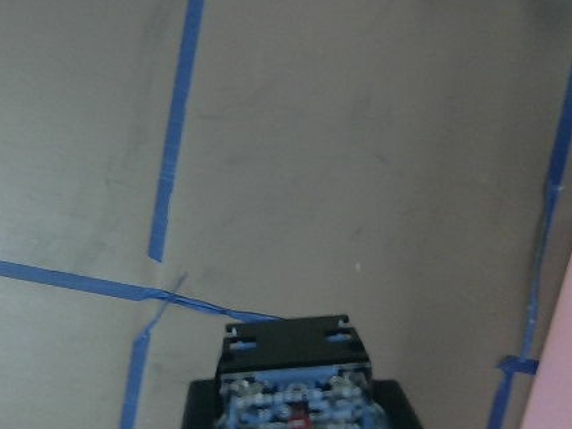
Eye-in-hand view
For this image, determine the depth of the spot at pixel (547, 9).
Approximately 37.3 cm.

For this image, determine the depth of the spot at pixel (256, 222).
Approximately 38.6 cm.

For this image, determine the depth of the spot at pixel (147, 193).
Approximately 38.0 cm.

